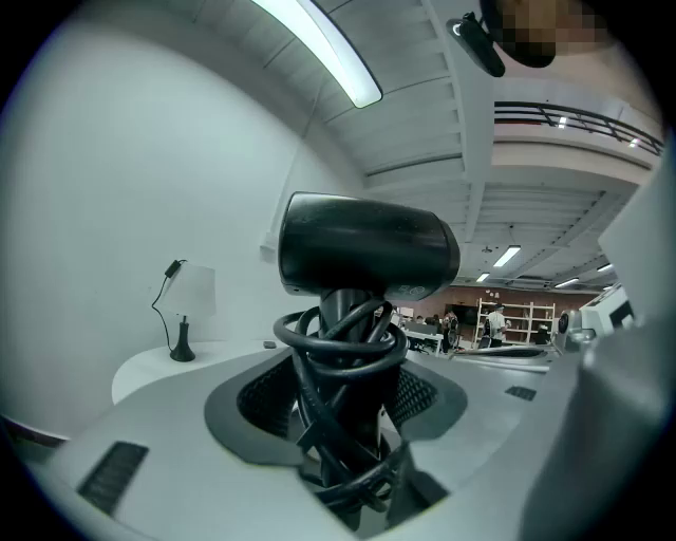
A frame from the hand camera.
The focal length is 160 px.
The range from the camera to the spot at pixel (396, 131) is 1.1 metres.
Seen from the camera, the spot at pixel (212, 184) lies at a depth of 0.6 metres.
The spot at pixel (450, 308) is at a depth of 5.4 metres.
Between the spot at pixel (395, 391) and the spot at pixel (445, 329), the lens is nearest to the spot at pixel (395, 391).
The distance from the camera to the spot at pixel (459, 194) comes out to 1.7 metres.
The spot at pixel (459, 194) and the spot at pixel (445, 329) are 5.1 metres apart.
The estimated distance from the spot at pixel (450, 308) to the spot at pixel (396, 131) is 6.5 metres.
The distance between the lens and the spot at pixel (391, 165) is 1.5 metres.
